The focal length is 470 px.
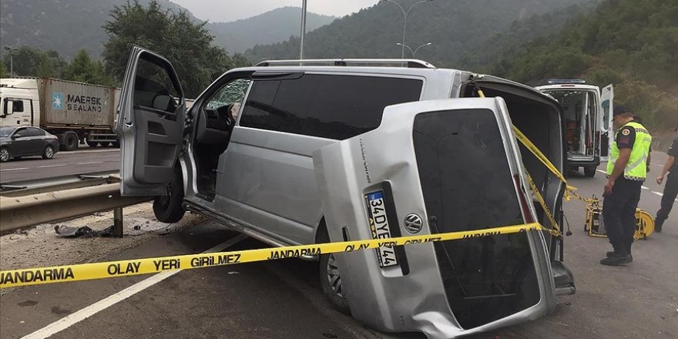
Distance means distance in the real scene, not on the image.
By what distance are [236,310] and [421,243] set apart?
170 centimetres

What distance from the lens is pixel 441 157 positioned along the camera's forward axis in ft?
8.73

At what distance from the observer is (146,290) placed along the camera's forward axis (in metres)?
3.85

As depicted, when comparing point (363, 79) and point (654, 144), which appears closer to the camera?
point (363, 79)

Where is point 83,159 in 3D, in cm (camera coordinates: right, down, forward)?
(-1084, -44, 2003)

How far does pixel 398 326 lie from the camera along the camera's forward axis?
2793mm

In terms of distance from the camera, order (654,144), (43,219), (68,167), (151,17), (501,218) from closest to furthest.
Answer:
(501,218)
(43,219)
(68,167)
(654,144)
(151,17)

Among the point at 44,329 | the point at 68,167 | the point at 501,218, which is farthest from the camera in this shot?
the point at 68,167

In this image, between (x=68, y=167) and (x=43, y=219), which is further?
(x=68, y=167)

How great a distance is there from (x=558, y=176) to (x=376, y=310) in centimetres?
182

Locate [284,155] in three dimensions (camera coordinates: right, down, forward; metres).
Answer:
(-0.45, -0.12, 3.89)

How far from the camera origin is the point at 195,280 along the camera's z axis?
4.16m

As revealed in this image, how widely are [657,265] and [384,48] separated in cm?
7063

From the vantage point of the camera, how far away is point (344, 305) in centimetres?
352

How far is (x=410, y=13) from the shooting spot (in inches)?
1419

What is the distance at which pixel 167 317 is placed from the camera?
3.40 meters

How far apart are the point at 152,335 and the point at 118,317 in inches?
15.9

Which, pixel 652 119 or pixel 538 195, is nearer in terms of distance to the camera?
pixel 538 195

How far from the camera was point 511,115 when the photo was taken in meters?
4.26

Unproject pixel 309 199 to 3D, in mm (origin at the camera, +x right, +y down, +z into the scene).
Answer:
(-229, 229, 3645)

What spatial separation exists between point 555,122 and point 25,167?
1748 centimetres

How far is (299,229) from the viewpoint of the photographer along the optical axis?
3.73m

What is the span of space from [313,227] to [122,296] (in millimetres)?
1615
